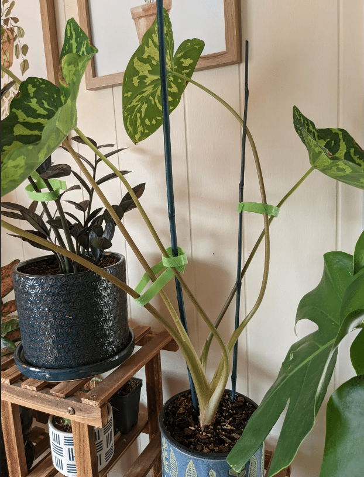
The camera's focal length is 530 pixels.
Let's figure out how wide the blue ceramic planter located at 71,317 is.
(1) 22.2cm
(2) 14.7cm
(2) 14.7cm
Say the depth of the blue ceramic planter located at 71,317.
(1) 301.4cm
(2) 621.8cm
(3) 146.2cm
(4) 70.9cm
(4) 70.9cm
